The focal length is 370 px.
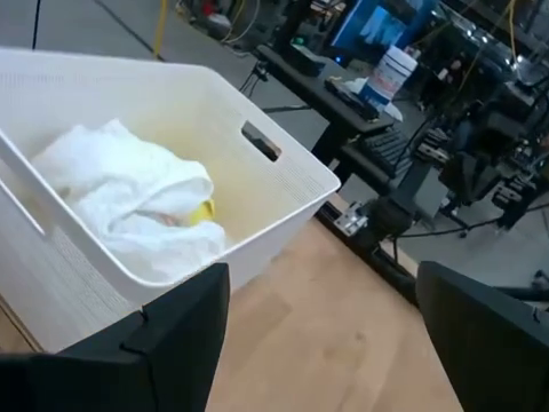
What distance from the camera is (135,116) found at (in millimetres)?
538

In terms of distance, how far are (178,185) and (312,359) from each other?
1.077 ft

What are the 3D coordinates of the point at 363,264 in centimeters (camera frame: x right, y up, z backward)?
(19.9, -13.2, -82.4)

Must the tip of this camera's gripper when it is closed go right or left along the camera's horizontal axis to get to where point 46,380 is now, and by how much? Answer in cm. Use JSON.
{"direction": "left", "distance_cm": 3.7}

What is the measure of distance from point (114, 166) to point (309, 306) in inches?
15.55

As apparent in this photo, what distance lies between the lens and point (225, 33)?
4404 millimetres

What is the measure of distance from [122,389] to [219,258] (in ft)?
0.83

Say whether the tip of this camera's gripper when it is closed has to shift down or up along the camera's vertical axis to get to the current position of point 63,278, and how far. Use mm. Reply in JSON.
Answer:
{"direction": "down", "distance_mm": 39}

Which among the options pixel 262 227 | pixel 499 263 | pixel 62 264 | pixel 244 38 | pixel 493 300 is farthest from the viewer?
pixel 244 38

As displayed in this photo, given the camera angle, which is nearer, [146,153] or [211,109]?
[146,153]

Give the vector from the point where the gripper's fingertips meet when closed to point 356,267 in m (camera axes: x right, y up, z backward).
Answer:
(0.166, -0.114, -0.698)

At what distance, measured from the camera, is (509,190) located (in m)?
0.55

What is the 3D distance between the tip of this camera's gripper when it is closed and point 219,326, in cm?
3.3

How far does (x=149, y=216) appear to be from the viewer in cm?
42.8

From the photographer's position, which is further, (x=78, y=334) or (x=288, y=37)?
(x=288, y=37)

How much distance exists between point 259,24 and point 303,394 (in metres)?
4.66

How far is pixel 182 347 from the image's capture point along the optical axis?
2.83 inches

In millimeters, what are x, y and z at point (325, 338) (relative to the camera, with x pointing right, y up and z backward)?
(84, -218, -605)

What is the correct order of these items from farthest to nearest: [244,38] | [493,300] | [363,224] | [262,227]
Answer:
[244,38], [363,224], [262,227], [493,300]

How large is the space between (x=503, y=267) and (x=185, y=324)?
4.34m

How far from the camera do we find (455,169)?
0.54 metres

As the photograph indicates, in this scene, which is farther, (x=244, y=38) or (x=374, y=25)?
(x=244, y=38)

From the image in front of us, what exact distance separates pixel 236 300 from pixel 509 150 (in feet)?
1.51

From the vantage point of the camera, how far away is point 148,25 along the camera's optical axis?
3.59m

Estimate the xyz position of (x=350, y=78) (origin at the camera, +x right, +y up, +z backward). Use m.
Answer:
(0.279, 0.466, -1.348)

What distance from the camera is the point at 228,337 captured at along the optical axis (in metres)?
0.52

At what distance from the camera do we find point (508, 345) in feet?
0.22
